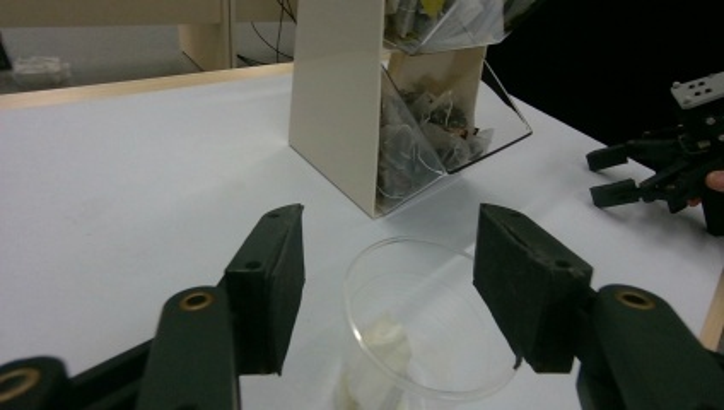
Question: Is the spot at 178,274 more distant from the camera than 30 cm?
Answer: Nope

